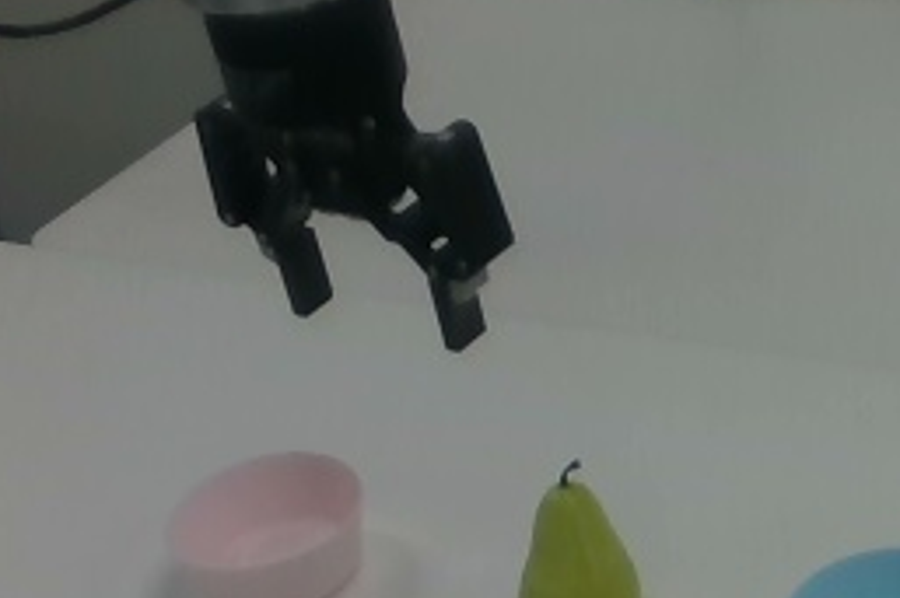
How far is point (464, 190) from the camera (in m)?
0.872
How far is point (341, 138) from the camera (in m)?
0.884
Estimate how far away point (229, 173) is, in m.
0.939
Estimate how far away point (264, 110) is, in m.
0.860
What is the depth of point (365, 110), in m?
0.865
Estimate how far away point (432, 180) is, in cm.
86.5
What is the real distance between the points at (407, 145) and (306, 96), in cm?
4.6
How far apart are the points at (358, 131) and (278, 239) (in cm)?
9.6
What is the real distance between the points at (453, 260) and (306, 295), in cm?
11.4
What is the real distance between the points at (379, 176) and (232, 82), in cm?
7.0
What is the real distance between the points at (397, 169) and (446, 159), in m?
0.029
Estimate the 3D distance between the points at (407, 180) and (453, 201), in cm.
4.2
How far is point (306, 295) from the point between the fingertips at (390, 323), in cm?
4.5
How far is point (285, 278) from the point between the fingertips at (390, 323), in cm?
5.3
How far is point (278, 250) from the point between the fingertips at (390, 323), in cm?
6.0
